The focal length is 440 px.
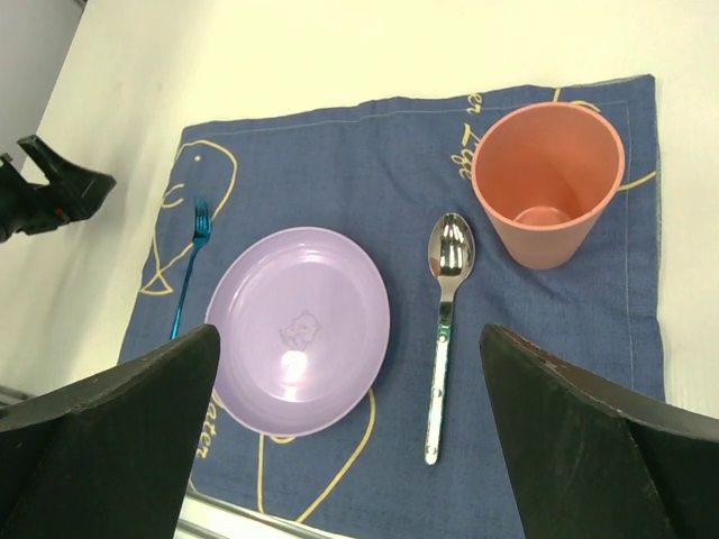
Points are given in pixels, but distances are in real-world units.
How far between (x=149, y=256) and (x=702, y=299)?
560mm

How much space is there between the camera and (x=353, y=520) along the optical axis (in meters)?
0.367

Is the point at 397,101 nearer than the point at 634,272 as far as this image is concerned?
No

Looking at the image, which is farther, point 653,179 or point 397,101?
point 397,101

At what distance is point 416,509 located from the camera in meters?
0.352

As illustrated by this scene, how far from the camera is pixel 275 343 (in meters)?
0.442

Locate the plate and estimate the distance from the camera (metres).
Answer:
[298,329], 0.437 metres

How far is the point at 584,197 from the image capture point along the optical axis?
1.094 feet

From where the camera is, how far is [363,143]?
471mm

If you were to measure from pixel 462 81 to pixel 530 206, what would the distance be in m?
0.163

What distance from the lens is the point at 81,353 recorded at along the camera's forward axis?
1.772ft

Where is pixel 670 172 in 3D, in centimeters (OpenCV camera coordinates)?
(25.5, -8.3, 35.7)

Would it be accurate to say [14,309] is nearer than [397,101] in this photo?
No

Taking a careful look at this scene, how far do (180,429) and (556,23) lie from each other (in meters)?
0.497

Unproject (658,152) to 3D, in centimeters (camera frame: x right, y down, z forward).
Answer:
(24.9, -10.1, 36.2)

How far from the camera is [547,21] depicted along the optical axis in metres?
0.439

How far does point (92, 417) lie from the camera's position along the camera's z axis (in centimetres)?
7.8

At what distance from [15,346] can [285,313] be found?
1.380ft
